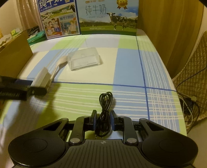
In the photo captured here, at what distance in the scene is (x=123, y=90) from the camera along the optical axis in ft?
0.68

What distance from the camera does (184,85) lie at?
0.51 metres

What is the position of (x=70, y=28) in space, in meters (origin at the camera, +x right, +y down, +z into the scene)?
(-0.168, -0.308, 0.397)

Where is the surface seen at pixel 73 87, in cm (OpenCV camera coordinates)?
(-6.9, -0.4, 21.7)

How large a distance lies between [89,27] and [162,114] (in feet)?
1.48

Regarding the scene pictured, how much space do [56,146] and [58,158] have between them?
0.41 inches

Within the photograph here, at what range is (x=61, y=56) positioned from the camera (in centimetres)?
28.1

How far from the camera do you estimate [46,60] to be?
303 millimetres

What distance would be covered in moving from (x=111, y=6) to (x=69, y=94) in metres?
0.39

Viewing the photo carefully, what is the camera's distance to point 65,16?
340mm

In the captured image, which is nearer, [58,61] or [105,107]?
[105,107]

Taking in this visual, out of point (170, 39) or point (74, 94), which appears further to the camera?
point (170, 39)

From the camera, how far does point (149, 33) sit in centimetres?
47.4

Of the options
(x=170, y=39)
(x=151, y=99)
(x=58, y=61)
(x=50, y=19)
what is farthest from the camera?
(x=170, y=39)

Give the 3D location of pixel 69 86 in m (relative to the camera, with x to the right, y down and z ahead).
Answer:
(-0.082, -0.007, 0.221)

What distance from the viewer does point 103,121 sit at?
0.13 metres

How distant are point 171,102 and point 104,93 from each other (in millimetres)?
155

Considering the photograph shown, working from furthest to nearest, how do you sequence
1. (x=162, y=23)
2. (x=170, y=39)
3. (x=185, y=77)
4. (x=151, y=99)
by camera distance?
(x=185, y=77), (x=170, y=39), (x=162, y=23), (x=151, y=99)

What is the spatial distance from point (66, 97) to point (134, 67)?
0.614ft

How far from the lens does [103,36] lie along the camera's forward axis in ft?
1.28

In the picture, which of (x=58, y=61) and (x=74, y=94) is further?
(x=58, y=61)

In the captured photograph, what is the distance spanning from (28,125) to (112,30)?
472 millimetres

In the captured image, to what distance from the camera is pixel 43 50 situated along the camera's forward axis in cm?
35.9
